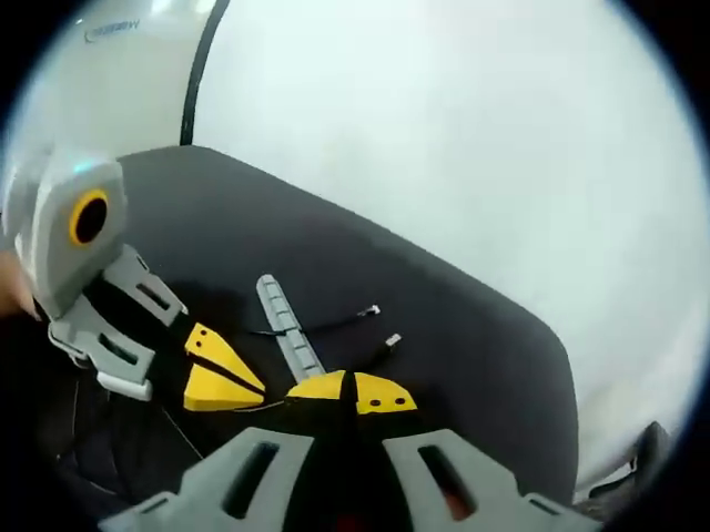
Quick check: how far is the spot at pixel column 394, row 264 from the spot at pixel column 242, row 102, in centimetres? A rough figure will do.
about 58 centimetres
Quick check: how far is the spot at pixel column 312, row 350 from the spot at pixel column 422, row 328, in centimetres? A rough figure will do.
about 11 centimetres
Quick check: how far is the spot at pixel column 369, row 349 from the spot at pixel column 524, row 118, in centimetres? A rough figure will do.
about 36 centimetres
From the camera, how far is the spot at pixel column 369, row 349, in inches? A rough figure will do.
about 7 inches
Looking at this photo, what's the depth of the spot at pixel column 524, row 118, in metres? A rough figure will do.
about 0.21 metres
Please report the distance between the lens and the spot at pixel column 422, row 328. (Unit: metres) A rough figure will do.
about 0.22 metres
